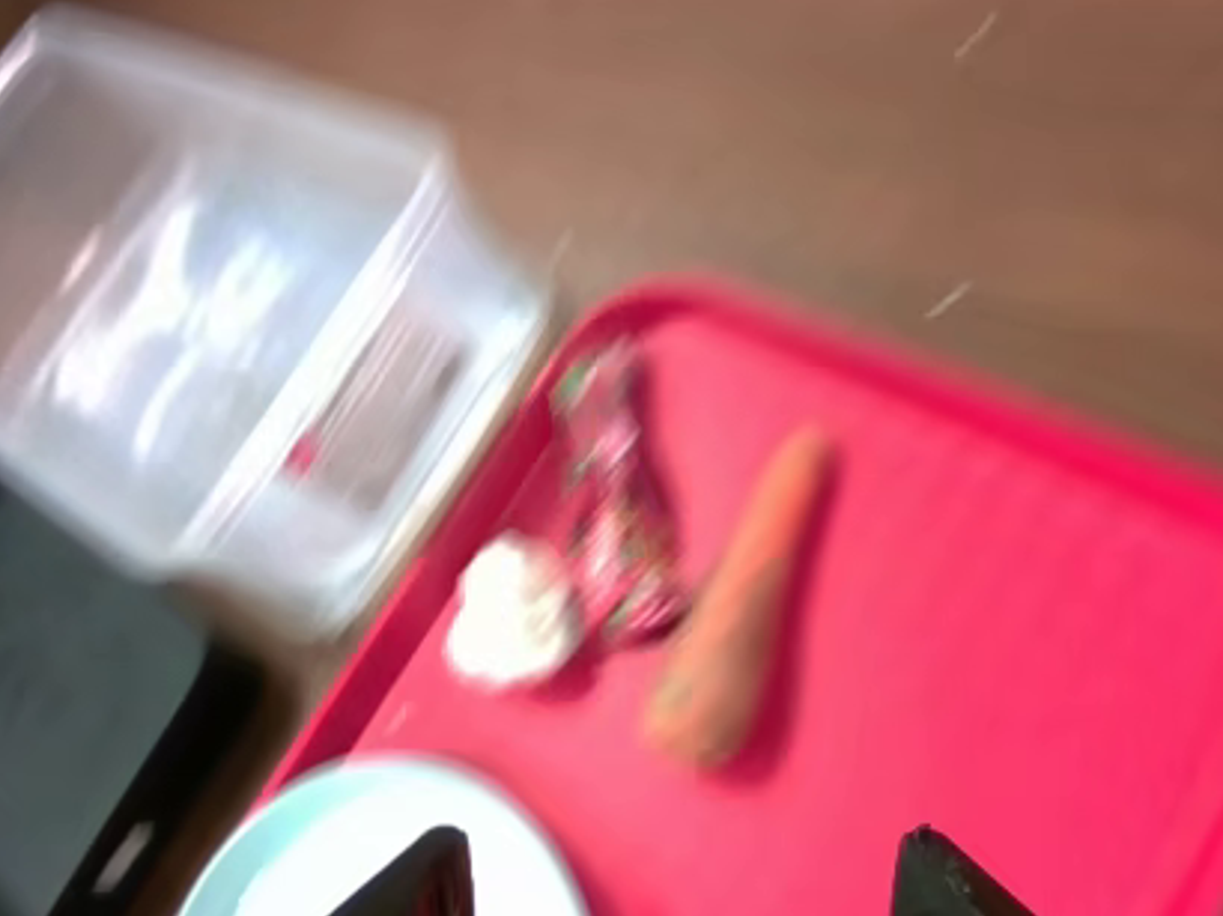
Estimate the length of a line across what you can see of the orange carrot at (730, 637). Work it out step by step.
Actual size ≈ 12.9 cm
Opposite edges: (683, 759), (812, 428)
Size in the image = √((812 − 683)² + (759 − 428)²) = 355 px
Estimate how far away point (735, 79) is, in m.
0.453
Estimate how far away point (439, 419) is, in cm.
39.3
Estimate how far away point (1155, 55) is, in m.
0.382
